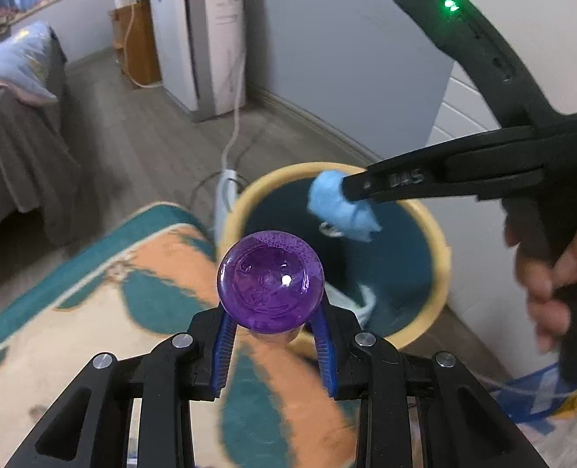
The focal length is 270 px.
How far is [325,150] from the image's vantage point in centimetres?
84.1

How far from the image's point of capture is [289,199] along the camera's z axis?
36.9cm

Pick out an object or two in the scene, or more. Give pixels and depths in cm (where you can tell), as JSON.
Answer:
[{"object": "rug", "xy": [107, 284], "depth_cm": 26.2}, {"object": "purple bottle", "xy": [270, 284]}]

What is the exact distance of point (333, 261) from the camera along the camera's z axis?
19.40 inches

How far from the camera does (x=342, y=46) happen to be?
23.16 inches

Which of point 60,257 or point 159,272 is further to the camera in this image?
point 60,257

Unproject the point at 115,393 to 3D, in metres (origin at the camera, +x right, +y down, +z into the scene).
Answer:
(-0.046, 0.045, 0.054)

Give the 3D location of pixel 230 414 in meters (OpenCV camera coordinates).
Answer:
(-0.049, 0.160, 0.198)

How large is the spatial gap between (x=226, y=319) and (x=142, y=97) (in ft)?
4.668

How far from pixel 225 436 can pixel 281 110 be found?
3.180 ft

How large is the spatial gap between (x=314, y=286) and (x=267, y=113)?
1.011 metres

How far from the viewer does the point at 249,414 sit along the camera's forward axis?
0.199 m

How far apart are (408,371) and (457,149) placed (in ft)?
0.236

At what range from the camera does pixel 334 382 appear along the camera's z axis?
0.224 ft

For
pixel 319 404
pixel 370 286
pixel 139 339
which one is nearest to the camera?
pixel 319 404

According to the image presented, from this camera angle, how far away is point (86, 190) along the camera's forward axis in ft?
2.235

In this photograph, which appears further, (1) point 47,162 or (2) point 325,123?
(2) point 325,123

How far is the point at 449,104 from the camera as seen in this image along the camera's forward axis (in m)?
0.328
